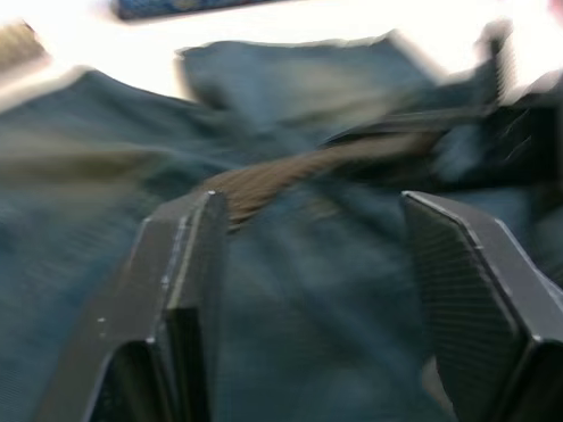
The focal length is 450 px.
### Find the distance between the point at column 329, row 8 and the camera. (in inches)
25.2 in

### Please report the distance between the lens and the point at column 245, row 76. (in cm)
43.8 cm

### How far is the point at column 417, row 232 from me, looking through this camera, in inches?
3.6 in

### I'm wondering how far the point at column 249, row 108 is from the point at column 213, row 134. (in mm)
53 mm

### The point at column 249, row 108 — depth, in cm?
39.1 cm

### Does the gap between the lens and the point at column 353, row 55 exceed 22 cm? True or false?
true

